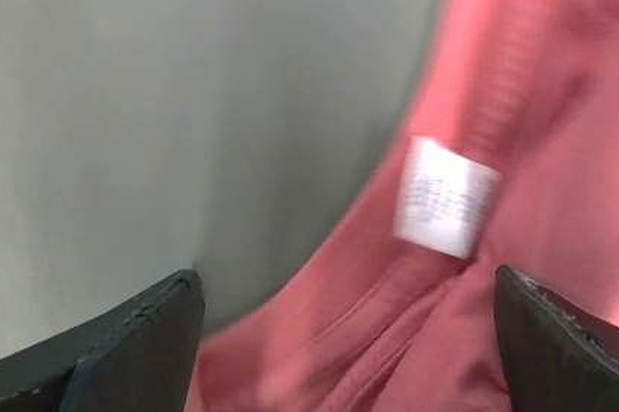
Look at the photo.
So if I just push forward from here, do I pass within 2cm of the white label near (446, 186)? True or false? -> false
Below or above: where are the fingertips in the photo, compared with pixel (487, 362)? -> above
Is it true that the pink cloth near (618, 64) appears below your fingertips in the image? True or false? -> false
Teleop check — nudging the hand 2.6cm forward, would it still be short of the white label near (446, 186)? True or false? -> false
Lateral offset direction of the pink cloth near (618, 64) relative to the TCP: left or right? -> right
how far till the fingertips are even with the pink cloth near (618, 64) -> 3cm
